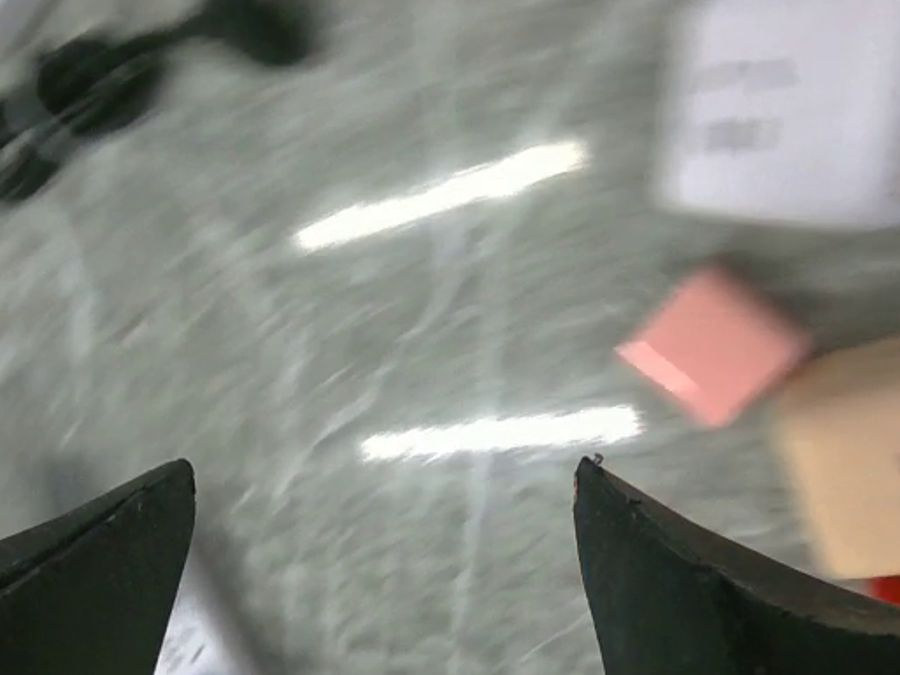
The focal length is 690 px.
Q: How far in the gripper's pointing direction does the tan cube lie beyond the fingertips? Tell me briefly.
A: Roughly 1.3 in.
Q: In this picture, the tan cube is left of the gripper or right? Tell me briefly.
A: The tan cube? right.
